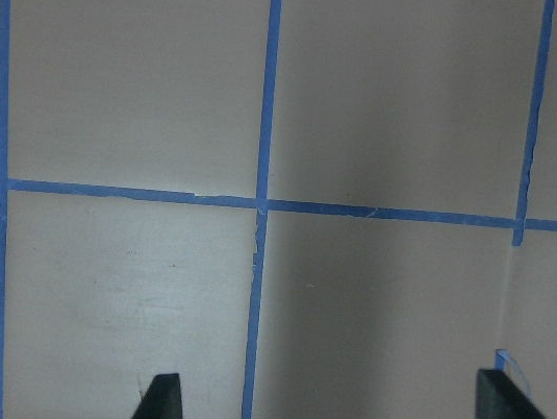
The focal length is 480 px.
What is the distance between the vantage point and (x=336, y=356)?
465mm

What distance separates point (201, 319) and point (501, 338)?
0.290 metres

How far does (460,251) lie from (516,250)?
5.4 cm

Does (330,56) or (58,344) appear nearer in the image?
(330,56)

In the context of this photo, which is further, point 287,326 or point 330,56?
point 287,326

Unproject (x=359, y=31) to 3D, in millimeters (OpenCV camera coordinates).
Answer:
(73, -160, 431)

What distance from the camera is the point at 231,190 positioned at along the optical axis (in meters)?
0.448

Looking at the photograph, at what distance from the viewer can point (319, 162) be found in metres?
0.445

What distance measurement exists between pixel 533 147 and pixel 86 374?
47.5 centimetres

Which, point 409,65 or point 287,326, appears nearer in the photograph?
point 409,65

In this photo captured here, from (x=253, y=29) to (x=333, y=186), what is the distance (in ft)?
0.520

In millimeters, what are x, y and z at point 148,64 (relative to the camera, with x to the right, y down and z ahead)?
(-117, -131, 436)

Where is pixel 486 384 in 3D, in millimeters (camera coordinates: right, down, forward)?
(59, 50, 136)

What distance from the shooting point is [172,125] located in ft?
1.449

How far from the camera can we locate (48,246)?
45.5cm

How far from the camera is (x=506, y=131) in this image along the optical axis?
0.440m

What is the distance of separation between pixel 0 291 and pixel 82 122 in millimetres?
179

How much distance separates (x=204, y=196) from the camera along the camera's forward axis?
0.449 metres

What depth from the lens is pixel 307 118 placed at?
1.443ft

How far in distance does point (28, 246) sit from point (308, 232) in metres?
0.262

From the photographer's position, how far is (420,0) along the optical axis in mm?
427
